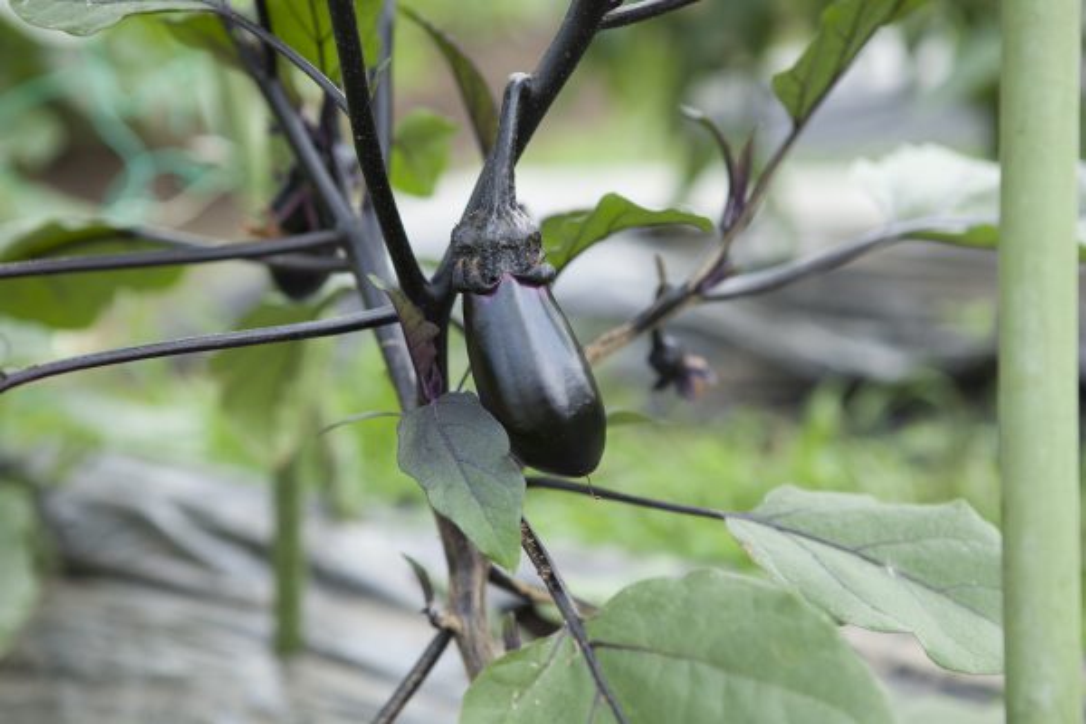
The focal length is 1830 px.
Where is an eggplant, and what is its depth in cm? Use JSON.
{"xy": [523, 323], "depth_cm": 71.6}
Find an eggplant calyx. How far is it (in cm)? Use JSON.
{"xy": [498, 216], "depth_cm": 72.5}
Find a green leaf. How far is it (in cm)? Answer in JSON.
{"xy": [887, 567], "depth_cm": 81.7}
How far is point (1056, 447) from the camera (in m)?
0.68
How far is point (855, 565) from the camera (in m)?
0.81
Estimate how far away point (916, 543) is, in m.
0.83
